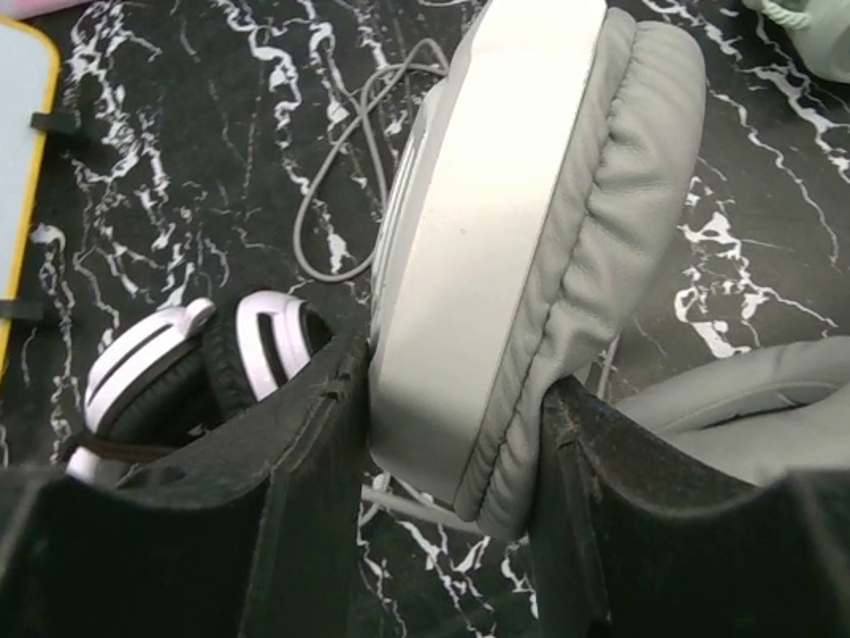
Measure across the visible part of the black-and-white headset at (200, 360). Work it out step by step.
Actual size: about 13.5 cm
Edge pixels: (86, 427), (301, 302)
Size in pixels = sqrt((301 - 86)^2 + (427 - 302)^2) = 249 px
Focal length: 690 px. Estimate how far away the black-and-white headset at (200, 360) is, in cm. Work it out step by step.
Depth = focal length * actual size / size in pixels = 690 * 13.5 / 249 = 37.4 cm
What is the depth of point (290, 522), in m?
0.074
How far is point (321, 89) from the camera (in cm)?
52.0
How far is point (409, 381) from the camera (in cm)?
11.4
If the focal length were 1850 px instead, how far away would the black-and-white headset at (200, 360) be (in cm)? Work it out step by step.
Depth = focal length * actual size / size in pixels = 1850 * 13.5 / 249 = 100.3 cm
